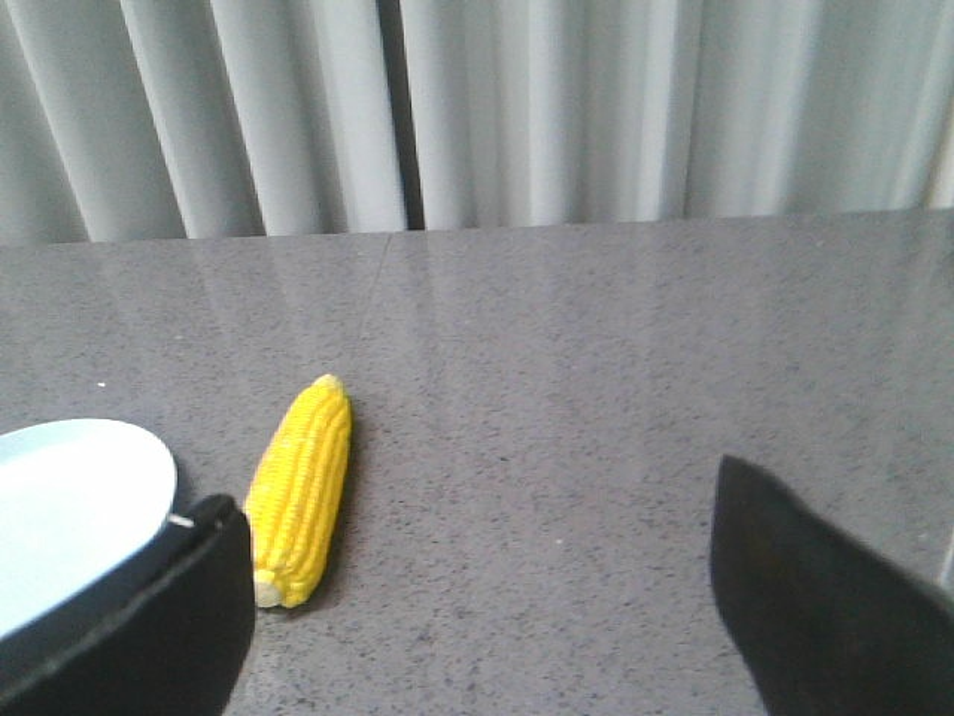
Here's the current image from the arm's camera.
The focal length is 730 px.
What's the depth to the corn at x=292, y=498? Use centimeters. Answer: 39.4 cm
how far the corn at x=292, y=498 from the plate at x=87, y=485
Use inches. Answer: 6.7 in
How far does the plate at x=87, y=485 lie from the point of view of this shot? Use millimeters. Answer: 474 mm
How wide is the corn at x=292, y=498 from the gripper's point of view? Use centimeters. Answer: 4.9 cm
